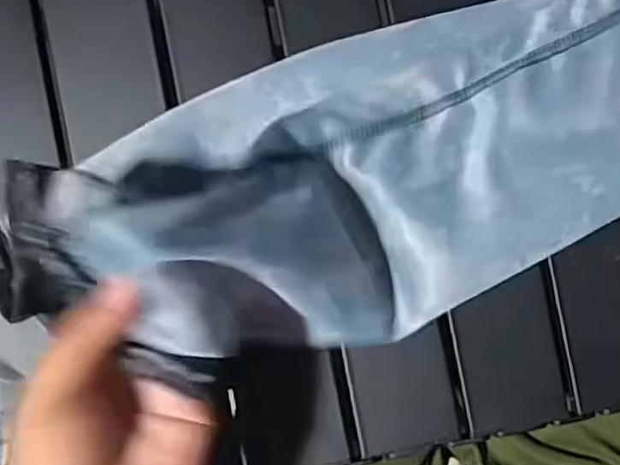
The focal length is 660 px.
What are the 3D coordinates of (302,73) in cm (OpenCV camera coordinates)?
(-0.3, -8.2, 34.4)

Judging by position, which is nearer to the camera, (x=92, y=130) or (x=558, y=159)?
(x=558, y=159)

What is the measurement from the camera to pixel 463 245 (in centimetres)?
31.2

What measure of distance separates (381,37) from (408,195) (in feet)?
0.290

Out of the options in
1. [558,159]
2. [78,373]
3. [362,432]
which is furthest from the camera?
[362,432]

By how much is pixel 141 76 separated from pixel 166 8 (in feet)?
0.123

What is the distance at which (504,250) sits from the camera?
313 millimetres

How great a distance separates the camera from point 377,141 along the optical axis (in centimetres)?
33.0

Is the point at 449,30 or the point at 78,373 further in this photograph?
the point at 449,30

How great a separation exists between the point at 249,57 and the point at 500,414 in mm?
230

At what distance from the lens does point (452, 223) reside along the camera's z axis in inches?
12.36

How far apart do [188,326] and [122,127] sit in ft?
0.458

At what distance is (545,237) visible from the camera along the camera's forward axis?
1.017 ft

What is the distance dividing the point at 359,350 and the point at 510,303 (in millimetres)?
84

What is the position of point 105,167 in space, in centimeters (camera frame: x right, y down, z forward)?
(-9.9, -3.2, 34.3)

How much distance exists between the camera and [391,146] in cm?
32.9

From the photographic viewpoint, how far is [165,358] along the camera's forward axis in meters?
0.261

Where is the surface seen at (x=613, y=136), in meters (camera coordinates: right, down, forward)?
(0.147, -0.047, 0.301)

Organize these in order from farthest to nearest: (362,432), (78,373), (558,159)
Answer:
1. (362,432)
2. (558,159)
3. (78,373)

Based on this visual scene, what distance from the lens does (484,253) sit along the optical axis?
313 mm

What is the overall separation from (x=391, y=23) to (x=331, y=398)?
200mm

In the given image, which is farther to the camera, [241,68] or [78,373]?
[241,68]

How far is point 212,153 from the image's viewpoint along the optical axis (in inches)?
13.55
